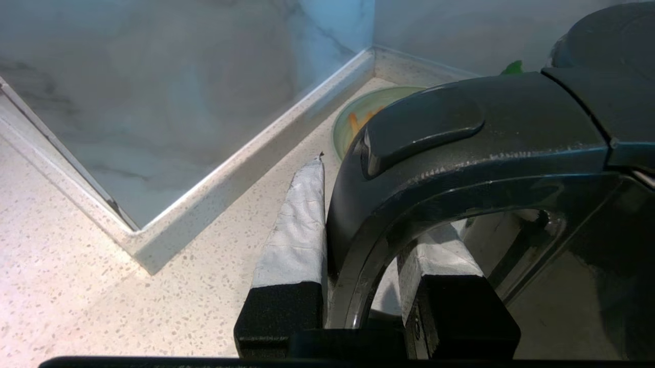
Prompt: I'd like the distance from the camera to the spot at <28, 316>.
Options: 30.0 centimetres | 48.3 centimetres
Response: 30.0 centimetres

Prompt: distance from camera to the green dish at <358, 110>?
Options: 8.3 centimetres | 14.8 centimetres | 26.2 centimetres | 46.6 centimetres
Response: 46.6 centimetres

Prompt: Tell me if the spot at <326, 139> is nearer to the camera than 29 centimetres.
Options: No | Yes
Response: No

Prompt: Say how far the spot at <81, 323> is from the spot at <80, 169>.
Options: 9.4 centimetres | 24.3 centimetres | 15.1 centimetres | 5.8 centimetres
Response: 15.1 centimetres

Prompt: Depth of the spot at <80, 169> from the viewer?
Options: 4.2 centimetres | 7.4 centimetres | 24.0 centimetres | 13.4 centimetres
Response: 24.0 centimetres

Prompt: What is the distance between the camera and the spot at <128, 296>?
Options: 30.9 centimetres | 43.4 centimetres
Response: 30.9 centimetres

